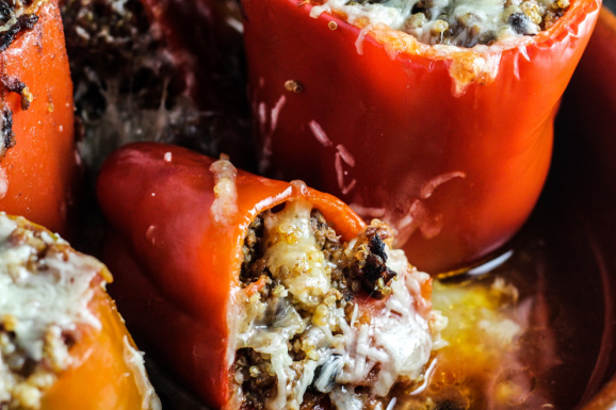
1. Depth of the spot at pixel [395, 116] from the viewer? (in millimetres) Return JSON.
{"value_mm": 355}
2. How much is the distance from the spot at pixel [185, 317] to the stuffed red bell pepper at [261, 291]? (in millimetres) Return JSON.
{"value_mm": 24}
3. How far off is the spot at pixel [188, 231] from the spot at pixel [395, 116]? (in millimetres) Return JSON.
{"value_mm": 67}
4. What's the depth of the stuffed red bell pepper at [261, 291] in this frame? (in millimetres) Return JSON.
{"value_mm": 330}
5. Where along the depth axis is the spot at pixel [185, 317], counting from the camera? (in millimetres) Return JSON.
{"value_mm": 339}
